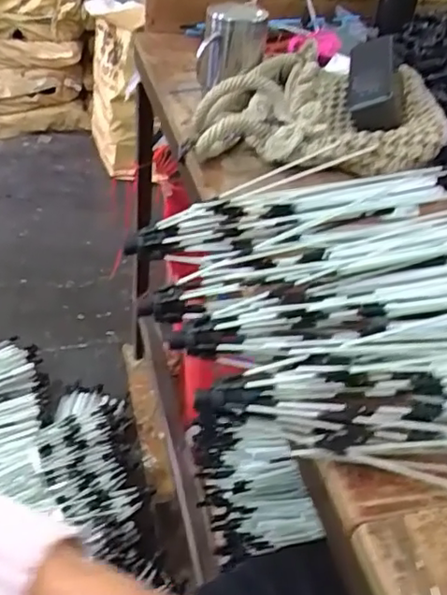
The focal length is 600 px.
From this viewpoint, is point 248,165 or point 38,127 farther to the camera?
point 38,127

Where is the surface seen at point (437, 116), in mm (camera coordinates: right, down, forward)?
(245, -208, 684)

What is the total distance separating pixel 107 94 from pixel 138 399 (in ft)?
3.314

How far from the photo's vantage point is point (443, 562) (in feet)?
1.113

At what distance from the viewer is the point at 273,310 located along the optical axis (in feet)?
1.349

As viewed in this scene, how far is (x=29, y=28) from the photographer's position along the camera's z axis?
76.28 inches

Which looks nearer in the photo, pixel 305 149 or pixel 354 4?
pixel 305 149

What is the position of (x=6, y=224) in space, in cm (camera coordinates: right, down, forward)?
(-64.0, -21.6, 175.6)

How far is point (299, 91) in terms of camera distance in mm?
725

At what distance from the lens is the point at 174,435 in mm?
1064

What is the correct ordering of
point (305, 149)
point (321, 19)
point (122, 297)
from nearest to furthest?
point (305, 149) < point (321, 19) < point (122, 297)

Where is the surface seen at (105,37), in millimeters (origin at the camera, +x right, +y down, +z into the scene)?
(-354, -777, 1766)

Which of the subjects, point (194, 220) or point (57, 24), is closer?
point (194, 220)

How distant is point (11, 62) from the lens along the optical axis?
1.991 metres

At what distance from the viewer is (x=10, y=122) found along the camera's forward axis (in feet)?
6.797

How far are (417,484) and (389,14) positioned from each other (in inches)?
34.11

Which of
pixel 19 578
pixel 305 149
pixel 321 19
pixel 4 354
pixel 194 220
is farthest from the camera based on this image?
pixel 4 354

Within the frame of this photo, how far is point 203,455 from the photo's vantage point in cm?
89.5

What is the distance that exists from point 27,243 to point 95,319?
0.418 metres

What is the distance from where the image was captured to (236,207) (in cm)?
50.9

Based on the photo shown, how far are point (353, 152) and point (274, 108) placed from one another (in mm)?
138

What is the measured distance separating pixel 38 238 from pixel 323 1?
3.528 feet

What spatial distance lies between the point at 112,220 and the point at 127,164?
186 mm
